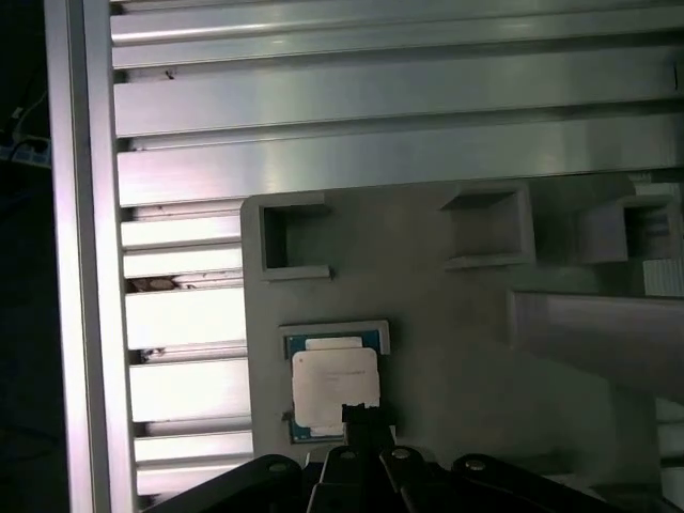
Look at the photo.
The camera's distance to the cpu @ (332, 384) comes out to 212 millimeters.
When point (19, 381) and point (493, 103) are compared by camera distance, the farther is point (19, 381).
Point (17, 112) sits 1055 millimeters from the camera.
The estimated distance from point (201, 135) to the cpu @ (332, 384) is 155 millimeters.
The camera is separated from point (134, 451) by 231 millimeters.
